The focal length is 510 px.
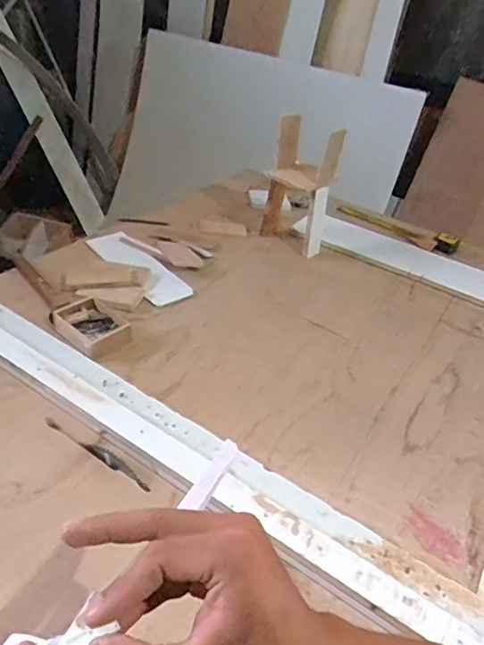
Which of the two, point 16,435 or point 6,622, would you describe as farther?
point 16,435

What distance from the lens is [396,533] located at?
0.834 metres

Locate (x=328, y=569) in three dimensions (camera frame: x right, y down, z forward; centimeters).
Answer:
(12.6, 36.0, 75.0)

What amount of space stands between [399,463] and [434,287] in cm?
65.9

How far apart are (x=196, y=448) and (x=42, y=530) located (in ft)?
0.886

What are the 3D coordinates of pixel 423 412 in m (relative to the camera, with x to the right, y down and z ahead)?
(0.380, 0.188, 1.076)

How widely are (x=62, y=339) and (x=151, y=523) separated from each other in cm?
87.2

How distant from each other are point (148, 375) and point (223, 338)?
0.842 ft

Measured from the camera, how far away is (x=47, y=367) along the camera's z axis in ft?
3.291

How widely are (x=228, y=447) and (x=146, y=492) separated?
15.8cm

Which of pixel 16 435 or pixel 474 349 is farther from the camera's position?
pixel 474 349

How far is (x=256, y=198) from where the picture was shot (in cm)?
186.0

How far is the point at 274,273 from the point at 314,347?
315mm

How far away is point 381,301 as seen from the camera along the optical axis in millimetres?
1370

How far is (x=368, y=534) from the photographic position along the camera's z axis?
81.7 cm

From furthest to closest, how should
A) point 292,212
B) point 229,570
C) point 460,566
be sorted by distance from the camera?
point 292,212, point 460,566, point 229,570

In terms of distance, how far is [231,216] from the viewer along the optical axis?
1836mm

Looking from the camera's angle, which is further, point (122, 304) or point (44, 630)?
point (122, 304)

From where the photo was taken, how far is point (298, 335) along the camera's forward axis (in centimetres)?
126.7

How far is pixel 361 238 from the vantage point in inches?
67.78

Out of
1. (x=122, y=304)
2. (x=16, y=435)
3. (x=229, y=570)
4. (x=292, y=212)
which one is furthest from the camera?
(x=292, y=212)

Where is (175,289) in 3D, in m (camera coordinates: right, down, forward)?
(-0.170, -0.083, 1.315)

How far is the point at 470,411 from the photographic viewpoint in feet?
3.565
